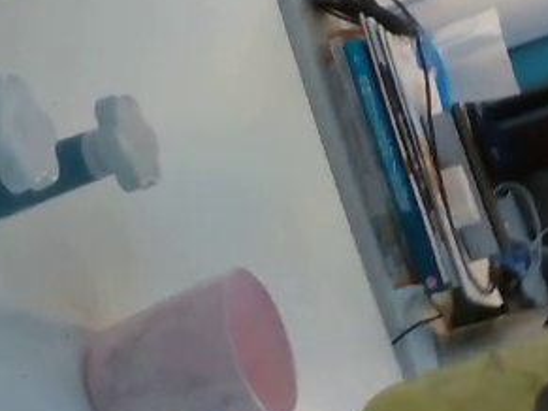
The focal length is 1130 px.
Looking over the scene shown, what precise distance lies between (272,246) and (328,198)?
0.205 meters

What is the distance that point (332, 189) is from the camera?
1095 millimetres

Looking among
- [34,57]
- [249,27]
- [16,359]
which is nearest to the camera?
[16,359]

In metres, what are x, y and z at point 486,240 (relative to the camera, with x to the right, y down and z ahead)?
(0.223, 0.037, 1.223)

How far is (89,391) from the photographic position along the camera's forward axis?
55.7 cm

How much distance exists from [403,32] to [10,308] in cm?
82.5

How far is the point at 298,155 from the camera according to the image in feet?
3.396

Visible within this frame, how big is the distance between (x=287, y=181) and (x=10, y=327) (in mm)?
483

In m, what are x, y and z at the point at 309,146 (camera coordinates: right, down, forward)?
(0.034, -0.056, 1.078)

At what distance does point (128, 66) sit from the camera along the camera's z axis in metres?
0.743

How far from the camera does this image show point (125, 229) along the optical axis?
0.659 metres

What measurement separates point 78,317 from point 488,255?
737mm

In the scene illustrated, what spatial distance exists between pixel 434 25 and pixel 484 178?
28.7 cm

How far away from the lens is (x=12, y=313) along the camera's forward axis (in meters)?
0.523

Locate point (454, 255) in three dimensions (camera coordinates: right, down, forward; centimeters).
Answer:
(18.2, 5.0, 117.2)

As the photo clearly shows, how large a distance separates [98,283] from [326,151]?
0.536m

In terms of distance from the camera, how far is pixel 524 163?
8.920ft

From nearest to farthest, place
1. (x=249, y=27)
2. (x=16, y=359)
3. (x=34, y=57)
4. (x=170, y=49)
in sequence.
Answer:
(x=16, y=359) → (x=34, y=57) → (x=170, y=49) → (x=249, y=27)

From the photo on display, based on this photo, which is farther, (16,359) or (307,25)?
(307,25)

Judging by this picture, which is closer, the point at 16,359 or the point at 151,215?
the point at 16,359

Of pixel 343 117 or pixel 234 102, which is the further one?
pixel 343 117

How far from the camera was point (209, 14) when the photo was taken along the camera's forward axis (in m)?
0.927

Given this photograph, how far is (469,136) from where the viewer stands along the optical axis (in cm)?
123.5
